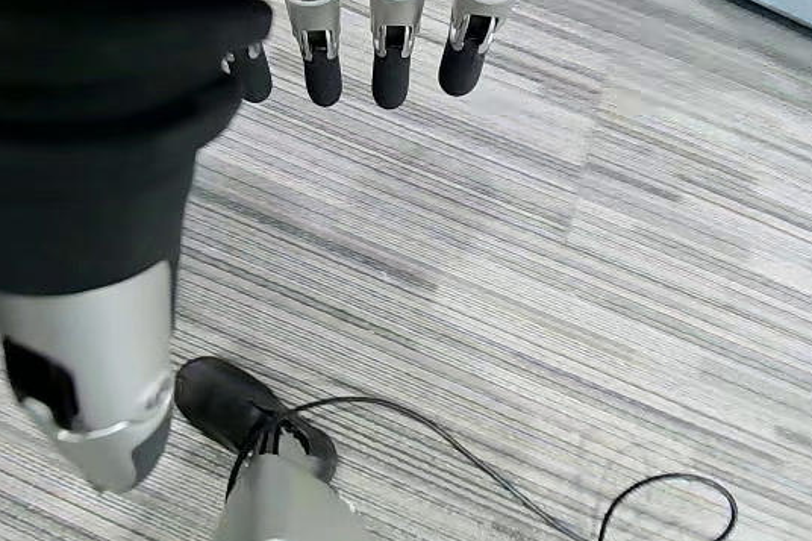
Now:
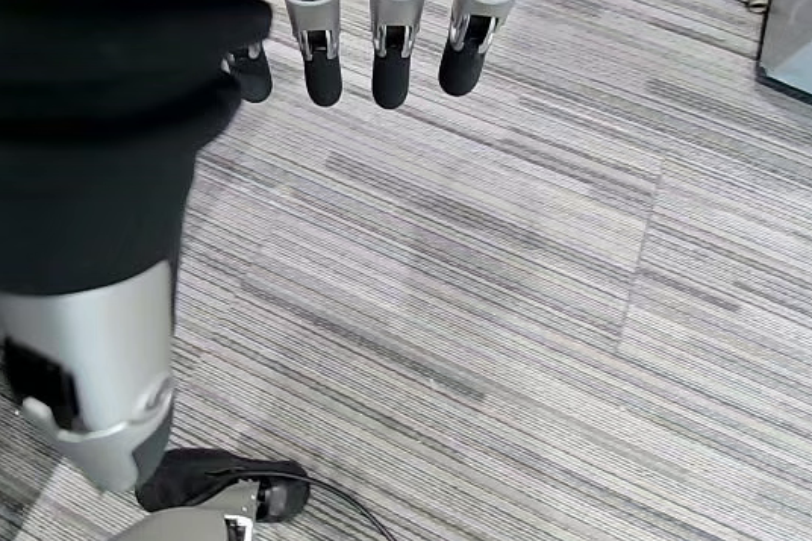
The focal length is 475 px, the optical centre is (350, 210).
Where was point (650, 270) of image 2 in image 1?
[597, 164]
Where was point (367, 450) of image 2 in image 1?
[319, 343]
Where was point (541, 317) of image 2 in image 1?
[492, 210]
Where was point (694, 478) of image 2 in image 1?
[641, 357]
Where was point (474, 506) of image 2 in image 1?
[428, 391]
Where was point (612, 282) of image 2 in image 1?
[561, 176]
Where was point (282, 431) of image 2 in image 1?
[228, 327]
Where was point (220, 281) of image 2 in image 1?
hidden
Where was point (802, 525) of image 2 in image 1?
[741, 398]
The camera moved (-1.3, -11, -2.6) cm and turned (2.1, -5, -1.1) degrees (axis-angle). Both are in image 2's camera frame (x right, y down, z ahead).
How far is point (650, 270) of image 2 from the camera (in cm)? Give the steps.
In image 1: (597, 164)
Lens distortion: small
Corrected for the turn = (597, 164) rotated by (-2.1, 5, 1.1) degrees = (652, 185)
Disparity in y = 185 − 270 = -85 px
Pixels from centre = 185 − 210 = -25 px
Depth = (focal length × move down − pixels from centre × move ahead) ÷ disparity = (475 × (-11) − (-25) × (-2.6)) ÷ (-85) = (-5225 − 65) ÷ (-85) = -5290 ÷ (-85) = 62.2 cm
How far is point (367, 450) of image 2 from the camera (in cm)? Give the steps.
In image 1: (319, 343)
Lens distortion: small
Corrected for the turn = (319, 343) rotated by (-2.1, 5, 1.1) degrees = (358, 361)
Disparity in y = 361 − 450 = -89 px
Pixels from centre = 361 − 210 = 151 px
Depth = (focal length × move down − pixels from centre × move ahead) ÷ disparity = (475 × (-11) − 151 × (-2.6)) ÷ (-89) = (-5225 − (-392.6)) ÷ (-89) = -4832.4 ÷ (-89) = 54.3 cm
